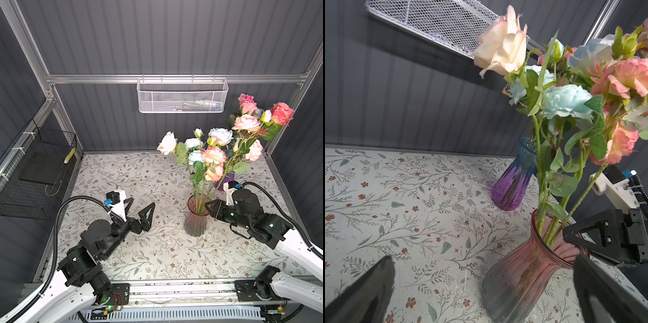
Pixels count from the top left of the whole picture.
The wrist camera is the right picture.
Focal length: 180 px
Prompt: Need the left-right offset of the flowers @ (568,103) wrt the fingertips.
(a) 4 inches to the left
(b) 4 inches to the right
Response: b

Prompt: Quick one: depth of the flowers @ (568,103)?
(a) 9 inches
(b) 2 inches
(c) 1 inch
(d) 4 inches
Response: a

Prompt: you need to point at the flowers @ (568,103) - up or down in your camera picture?
(a) down
(b) up
Response: b

